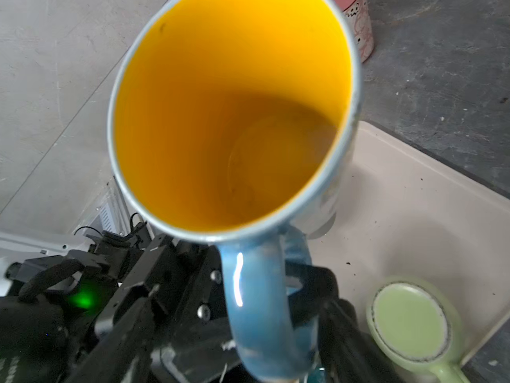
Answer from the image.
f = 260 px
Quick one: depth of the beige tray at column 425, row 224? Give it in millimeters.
326

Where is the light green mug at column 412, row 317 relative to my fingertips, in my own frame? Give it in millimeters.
right 152, down 124, forward 80

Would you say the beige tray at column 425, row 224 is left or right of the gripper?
right

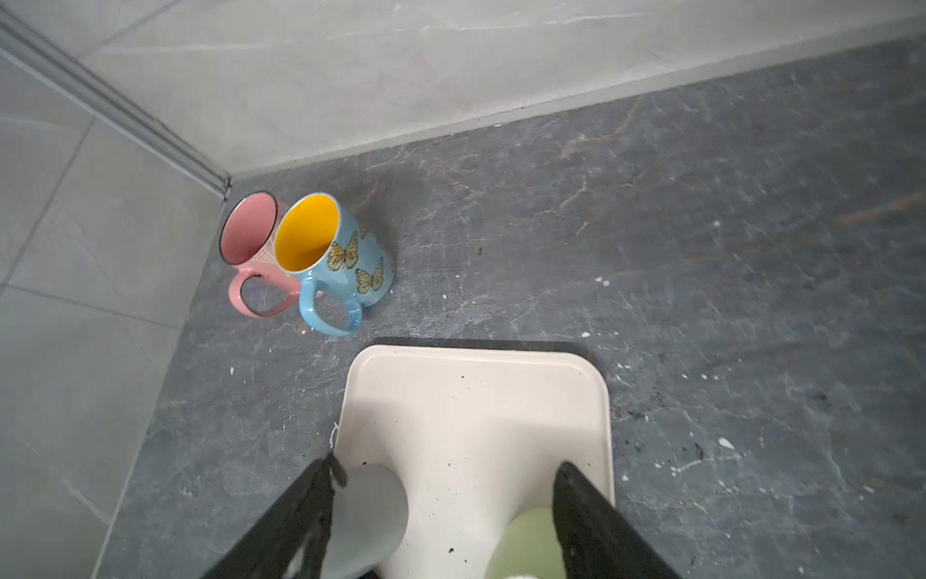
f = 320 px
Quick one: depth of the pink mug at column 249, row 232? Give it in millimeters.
392

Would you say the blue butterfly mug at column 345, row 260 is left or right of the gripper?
left

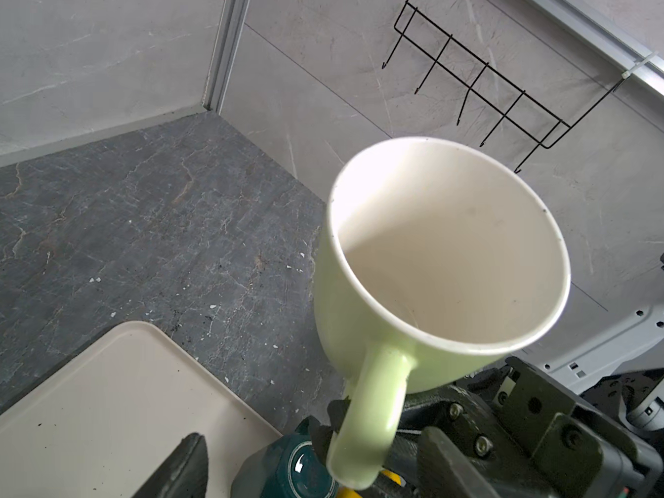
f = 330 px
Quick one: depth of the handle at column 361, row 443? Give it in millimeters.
92

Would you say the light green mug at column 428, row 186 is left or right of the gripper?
right

